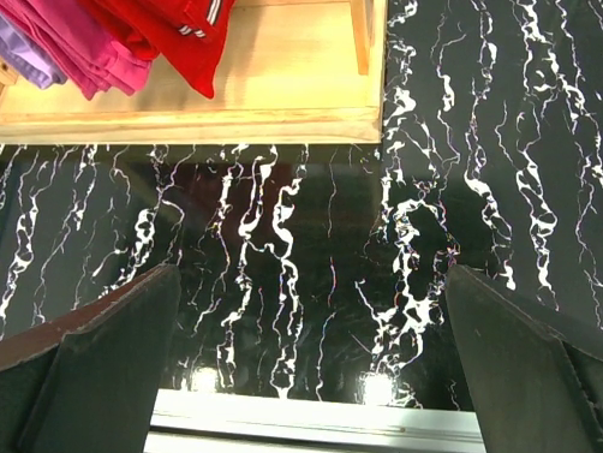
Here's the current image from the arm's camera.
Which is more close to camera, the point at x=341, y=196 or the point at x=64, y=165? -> The point at x=341, y=196.
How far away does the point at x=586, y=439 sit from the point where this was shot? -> 2.9 inches.
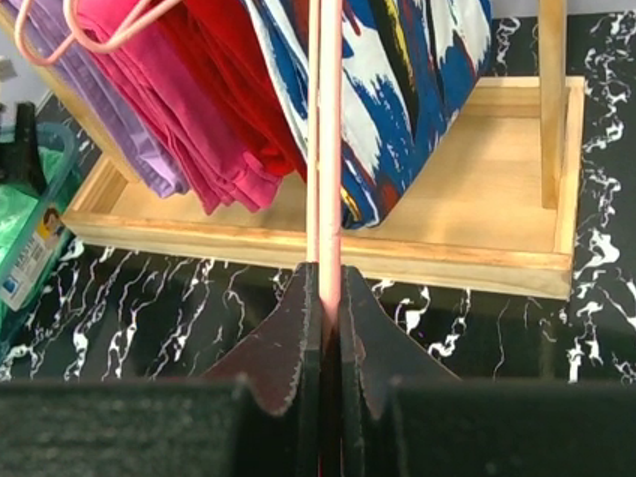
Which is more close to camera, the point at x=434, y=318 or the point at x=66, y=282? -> The point at x=434, y=318.
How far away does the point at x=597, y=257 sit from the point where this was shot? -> 21.1 inches.
